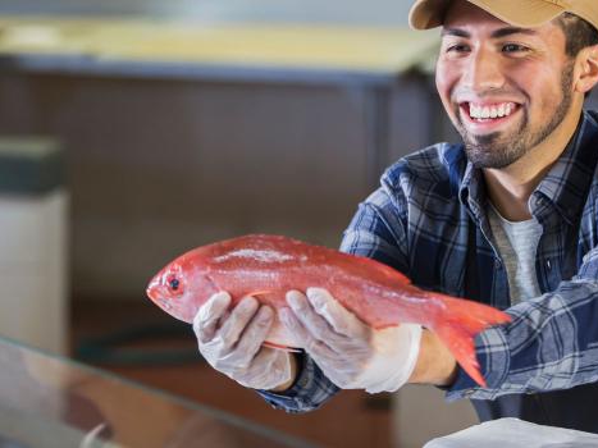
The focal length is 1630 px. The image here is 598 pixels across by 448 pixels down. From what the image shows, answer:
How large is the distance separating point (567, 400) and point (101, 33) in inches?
156

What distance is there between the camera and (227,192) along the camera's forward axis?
19.4 feet

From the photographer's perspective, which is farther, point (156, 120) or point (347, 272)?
point (156, 120)

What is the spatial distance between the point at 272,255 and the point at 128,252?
4.34m

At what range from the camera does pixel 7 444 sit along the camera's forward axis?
2006 mm

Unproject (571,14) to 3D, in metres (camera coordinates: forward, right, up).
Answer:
(1.99, 0.33, 0.25)

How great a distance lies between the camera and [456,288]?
2.13 metres

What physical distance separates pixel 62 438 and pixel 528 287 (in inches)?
24.1

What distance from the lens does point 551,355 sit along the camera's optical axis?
5.76ft

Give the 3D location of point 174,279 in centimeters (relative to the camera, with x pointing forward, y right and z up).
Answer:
(177, -13, -6)

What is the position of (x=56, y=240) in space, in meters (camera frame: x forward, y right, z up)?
(4.67, -0.70, -0.05)

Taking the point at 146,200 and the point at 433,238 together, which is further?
the point at 146,200

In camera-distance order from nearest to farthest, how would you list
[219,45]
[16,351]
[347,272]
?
[347,272] → [16,351] → [219,45]

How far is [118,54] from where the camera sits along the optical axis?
17.4 feet

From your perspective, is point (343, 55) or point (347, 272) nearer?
point (347, 272)

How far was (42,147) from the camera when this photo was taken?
15.1 feet

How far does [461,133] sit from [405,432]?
241cm

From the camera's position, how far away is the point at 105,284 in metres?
6.06

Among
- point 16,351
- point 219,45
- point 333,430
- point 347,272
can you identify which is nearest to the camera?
point 347,272

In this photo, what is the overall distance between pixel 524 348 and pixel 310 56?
358 cm

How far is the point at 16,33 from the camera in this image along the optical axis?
18.7 feet

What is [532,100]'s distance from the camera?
1966 millimetres

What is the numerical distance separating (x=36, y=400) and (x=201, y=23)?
4.11 metres
